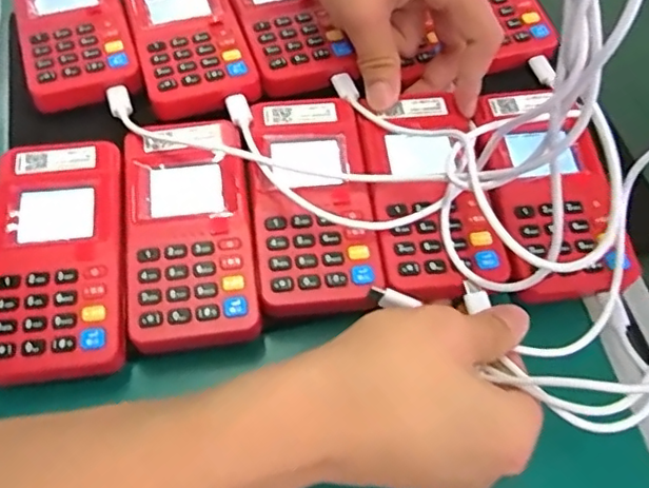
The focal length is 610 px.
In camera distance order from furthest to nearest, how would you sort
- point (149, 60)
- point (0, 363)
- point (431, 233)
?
point (149, 60) → point (431, 233) → point (0, 363)

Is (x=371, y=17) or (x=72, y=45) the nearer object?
(x=371, y=17)

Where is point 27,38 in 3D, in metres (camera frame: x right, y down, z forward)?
(-0.171, -0.118, 0.352)

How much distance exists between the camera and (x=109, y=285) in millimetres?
286

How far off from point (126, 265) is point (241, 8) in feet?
0.58

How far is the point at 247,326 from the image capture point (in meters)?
0.28

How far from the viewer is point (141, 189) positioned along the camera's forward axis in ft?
1.02

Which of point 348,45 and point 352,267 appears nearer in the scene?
point 352,267

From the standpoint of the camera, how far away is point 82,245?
0.29m

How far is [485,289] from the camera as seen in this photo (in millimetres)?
286

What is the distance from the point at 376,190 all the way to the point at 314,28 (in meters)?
0.12

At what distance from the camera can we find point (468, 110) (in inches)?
13.41

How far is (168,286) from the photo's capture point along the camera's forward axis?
0.941ft

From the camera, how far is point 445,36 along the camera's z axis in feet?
1.13

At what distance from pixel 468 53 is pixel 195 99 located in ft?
0.48

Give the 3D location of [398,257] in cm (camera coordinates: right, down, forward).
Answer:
(3.6, 0.7, 29.8)

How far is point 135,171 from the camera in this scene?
0.31m

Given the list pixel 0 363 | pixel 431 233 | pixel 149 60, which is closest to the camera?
pixel 0 363

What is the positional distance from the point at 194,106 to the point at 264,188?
0.07 metres

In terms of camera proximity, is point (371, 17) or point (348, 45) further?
point (348, 45)

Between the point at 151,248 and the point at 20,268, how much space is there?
0.198ft

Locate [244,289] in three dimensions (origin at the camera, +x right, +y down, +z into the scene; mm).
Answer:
(-38, 21, 287)

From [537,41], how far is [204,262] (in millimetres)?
245
